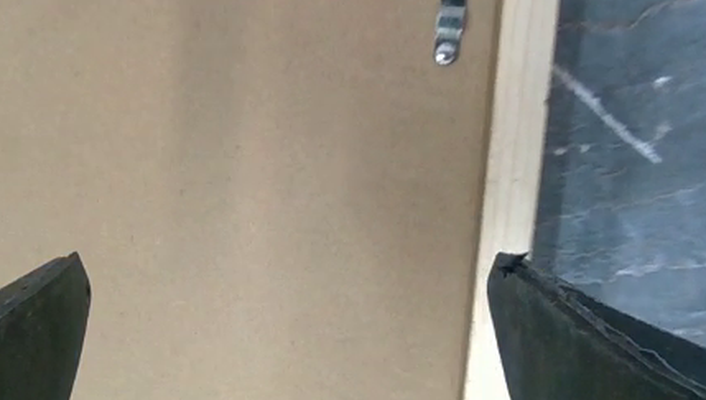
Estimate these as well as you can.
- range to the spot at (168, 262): 26.4 cm.
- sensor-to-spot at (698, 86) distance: 21.6 cm.
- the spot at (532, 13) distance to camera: 22.3 cm.
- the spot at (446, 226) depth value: 23.8 cm.
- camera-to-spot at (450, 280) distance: 24.0 cm.
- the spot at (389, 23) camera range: 23.4 cm.
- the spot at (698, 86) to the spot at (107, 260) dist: 21.2 cm.
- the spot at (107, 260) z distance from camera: 27.0 cm.
